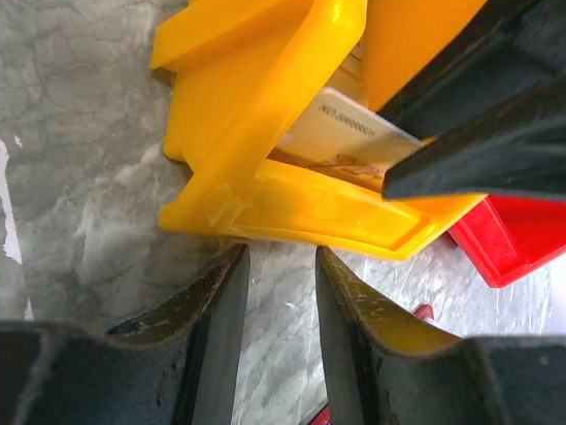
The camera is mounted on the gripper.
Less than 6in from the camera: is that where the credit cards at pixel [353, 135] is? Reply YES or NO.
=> YES
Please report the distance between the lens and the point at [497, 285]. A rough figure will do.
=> I'd estimate 11in.
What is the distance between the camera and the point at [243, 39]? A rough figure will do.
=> I'd say 4in.
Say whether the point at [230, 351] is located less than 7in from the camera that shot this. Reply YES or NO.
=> YES
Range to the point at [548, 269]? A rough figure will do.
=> Depth: 21in.
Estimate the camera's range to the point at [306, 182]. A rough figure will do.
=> Estimated at 4in.
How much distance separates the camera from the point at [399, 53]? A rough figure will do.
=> 7in.
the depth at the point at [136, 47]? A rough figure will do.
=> It's about 5in away.
